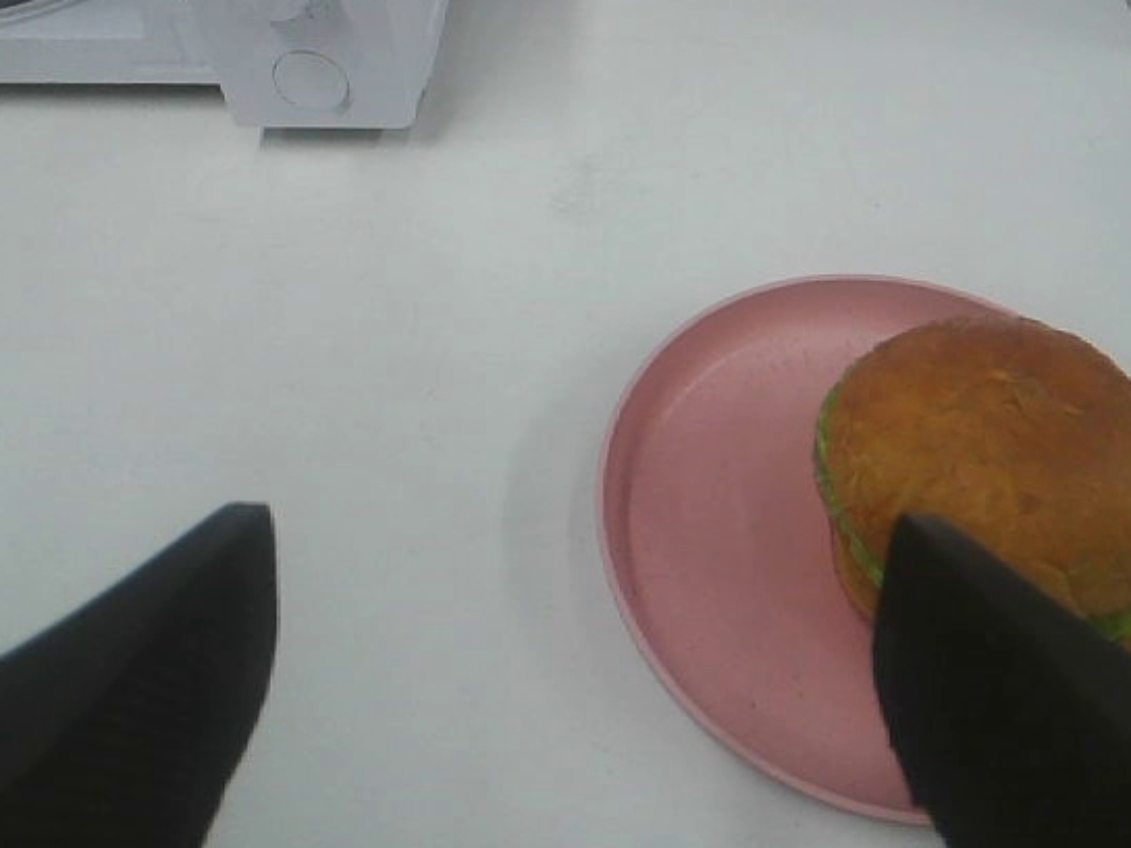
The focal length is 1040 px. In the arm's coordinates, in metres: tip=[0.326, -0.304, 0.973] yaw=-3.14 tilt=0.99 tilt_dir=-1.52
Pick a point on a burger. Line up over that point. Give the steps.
Burger: at (1003, 456)
Spot straight below the gripper: below the picture
Gap right in the picture ≈ 0.106 m
Gap up in the picture ≈ 0.087 m
Picture right, in the arm's axes = (cos(yaw), sin(yaw)) = (cos(-3.14), sin(-3.14)) = (-1.000, -0.002)
Picture up, in the arm's axes = (-sin(yaw), cos(yaw)) = (0.002, -1.000)
Move = gap right × picture right + gap up × picture up = 0.106 × (-1.000, -0.002) + 0.087 × (0.002, -1.000) = (-0.106, -0.087) m
Goal = tip + move = (0.326, -0.304) + (-0.106, -0.087) = (0.220, -0.391) m
Distance to move = √((-0.106)² + (-0.087)²) = 0.137 m
Lined up before the move (within 0.02 m)? 0.137 ≥ 0.02, so no
